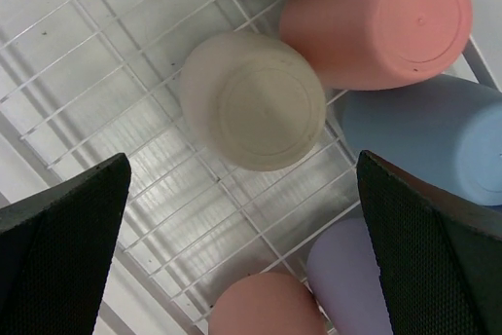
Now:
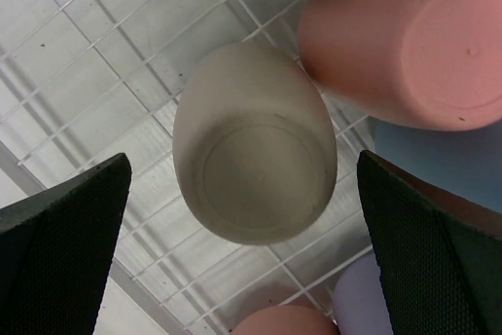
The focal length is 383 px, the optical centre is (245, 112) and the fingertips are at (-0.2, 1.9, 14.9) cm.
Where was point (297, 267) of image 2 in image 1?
[273, 240]
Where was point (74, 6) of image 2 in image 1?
[78, 0]
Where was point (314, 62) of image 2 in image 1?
[297, 45]
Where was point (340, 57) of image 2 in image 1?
[321, 34]
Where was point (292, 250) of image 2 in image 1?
[268, 223]
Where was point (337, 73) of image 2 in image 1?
[316, 50]
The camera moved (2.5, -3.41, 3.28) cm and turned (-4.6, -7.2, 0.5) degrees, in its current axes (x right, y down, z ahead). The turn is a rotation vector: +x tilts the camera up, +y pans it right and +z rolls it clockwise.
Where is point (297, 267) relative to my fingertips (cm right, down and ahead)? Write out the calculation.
Match in image 1: (273, 240)
Lens distortion: small
Corrected for the turn = (273, 240) rotated by (4.6, 7.2, -0.5) degrees = (322, 208)
Disparity in y = 208 - 267 = -59 px
Pixels from centre = 208 - 112 = 96 px
Depth = (focal length * move down - pixels from centre * move ahead) / disparity = (383 * (-3.41) - 96 * 3.28) / (-59) = (-1306.03 - 314.88) / (-59) = -1620.91 / (-59) = 27.5 cm
Right of the camera = (x - centre x) * depth / focal length = (297 - 245) * 27.5 / 383 = 3.7 cm
Down from the camera = (y - centre y) * depth / focal length = (267 - 112) * 27.5 / 383 = 11.1 cm
From the fingertips = (right, down, depth) - fingertips = (3.7, 11.1, 27.5) - (-0.2, 1.9, 14.9) = (3.9, 9.2, 12.6) cm
Between the fingers? no
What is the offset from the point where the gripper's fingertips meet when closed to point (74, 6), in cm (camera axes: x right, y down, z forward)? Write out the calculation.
Match in image 1: (78, 0)
Lens distortion: small
Corrected for the turn = (78, 0) rotated by (4.6, 7.2, -0.5) degrees = (128, -27)
Disparity in x = 128 - 74 = 54 px
Pixels from centre = 128 - 245 = -117 px
Depth = (focal length * move right - pixels from centre * move ahead) / disparity = (383 * 2.5 - (-117) * 3.28) / 54 = (957.5 - (-383.76)) / 54 = 1341.26 / 54 = 24.8 cm
Right of the camera: about -11.2 cm
Down from the camera: about -7.0 cm
From the fingertips = (right, down, depth) - fingertips = (-11.2, -7.0, 24.8) - (-0.2, 1.9, 14.9) = (-11.0, -8.9, 9.9) cm
Between the fingers? no
